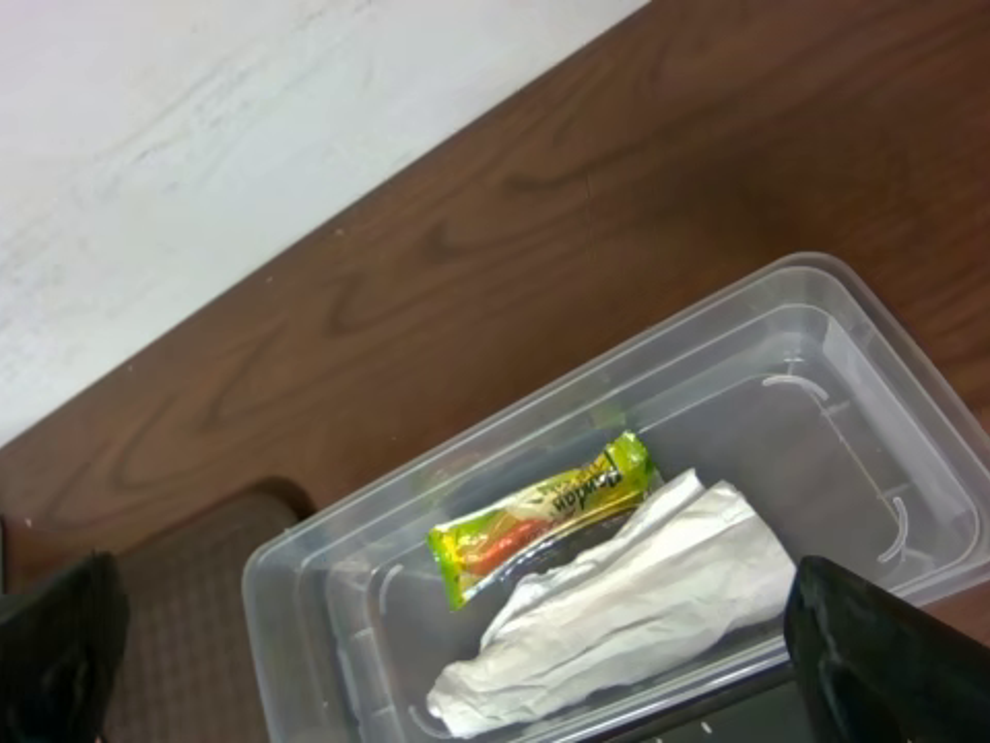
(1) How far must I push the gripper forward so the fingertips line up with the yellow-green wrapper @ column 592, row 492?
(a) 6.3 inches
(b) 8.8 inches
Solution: b
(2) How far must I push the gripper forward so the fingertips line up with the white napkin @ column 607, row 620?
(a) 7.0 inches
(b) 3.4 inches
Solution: a
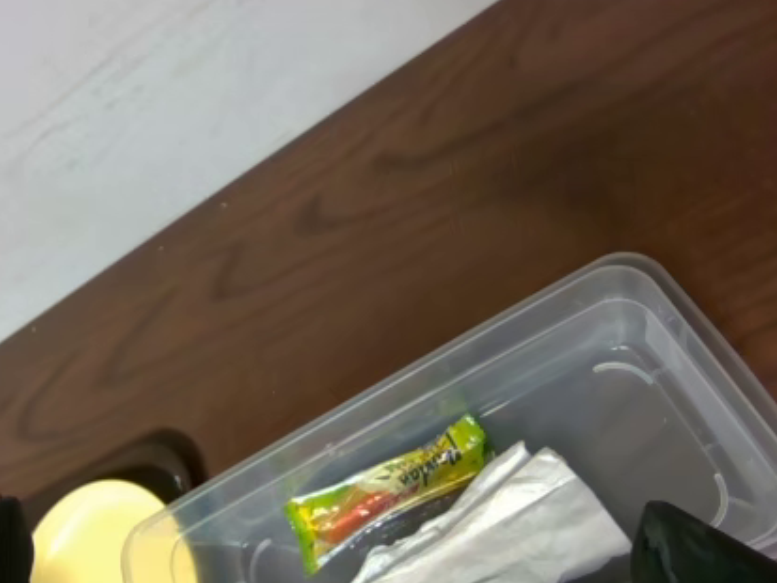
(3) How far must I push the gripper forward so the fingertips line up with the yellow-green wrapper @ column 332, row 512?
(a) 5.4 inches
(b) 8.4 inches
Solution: b
